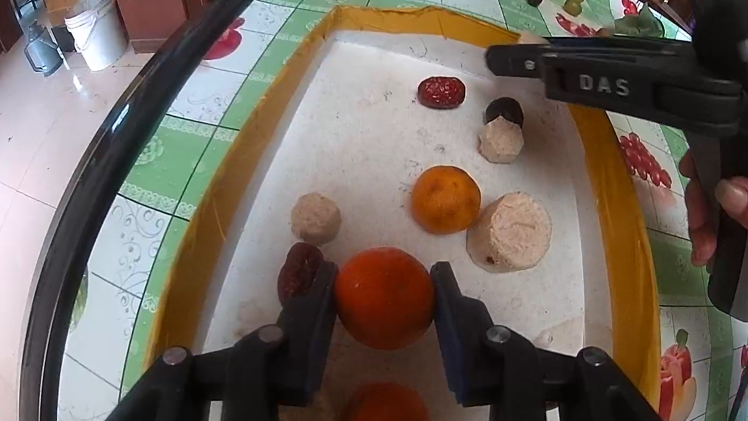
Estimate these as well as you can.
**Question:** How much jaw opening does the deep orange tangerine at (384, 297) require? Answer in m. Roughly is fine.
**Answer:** 0.03 m

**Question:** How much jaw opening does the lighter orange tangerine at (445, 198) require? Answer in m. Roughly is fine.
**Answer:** 0.03 m

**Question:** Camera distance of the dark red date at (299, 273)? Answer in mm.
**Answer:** 123 mm

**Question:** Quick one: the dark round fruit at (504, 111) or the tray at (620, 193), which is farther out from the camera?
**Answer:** The dark round fruit

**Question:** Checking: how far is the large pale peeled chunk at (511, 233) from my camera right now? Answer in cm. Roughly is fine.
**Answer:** 13 cm

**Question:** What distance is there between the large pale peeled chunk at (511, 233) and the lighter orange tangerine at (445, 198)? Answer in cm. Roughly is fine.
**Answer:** 3 cm

